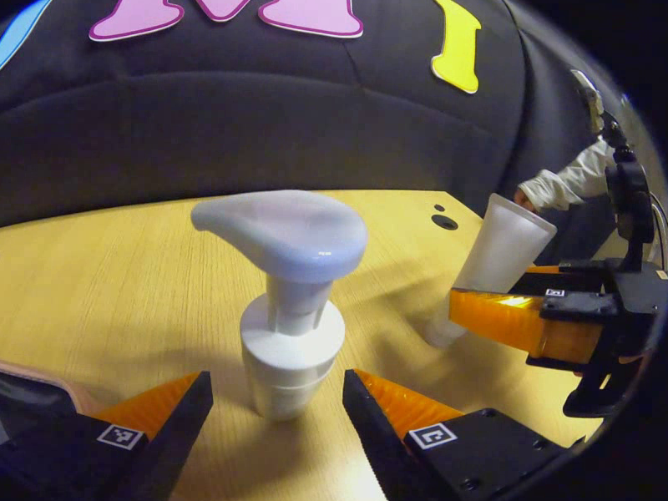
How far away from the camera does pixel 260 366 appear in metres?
0.099

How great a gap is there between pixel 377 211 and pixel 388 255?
122mm

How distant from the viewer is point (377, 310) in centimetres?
30.1

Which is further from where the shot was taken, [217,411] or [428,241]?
[428,241]

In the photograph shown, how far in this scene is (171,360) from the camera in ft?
0.639

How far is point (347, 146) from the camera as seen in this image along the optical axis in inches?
16.03

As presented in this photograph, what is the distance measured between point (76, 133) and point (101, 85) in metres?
0.084

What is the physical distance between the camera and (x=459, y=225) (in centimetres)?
50.7

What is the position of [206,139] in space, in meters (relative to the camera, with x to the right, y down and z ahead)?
(-0.162, -0.172, 0.300)

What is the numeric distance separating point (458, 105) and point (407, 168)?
0.201m

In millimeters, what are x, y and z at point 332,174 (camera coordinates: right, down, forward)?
(2, -147, 438)

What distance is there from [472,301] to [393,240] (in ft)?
0.789

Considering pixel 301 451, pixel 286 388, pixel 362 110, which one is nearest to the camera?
pixel 286 388

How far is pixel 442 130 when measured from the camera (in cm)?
45.9

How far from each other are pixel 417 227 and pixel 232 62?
1.344ft

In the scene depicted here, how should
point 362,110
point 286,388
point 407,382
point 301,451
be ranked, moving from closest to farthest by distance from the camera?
point 286,388 → point 301,451 → point 407,382 → point 362,110

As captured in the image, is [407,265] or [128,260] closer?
[128,260]

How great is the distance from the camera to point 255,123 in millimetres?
314

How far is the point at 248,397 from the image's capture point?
190 mm

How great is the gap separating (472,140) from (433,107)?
0.545 feet

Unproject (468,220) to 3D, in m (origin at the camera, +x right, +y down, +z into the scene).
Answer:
(0.302, -0.073, 0.536)

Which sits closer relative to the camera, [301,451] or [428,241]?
[301,451]

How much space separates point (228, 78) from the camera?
0.249 metres
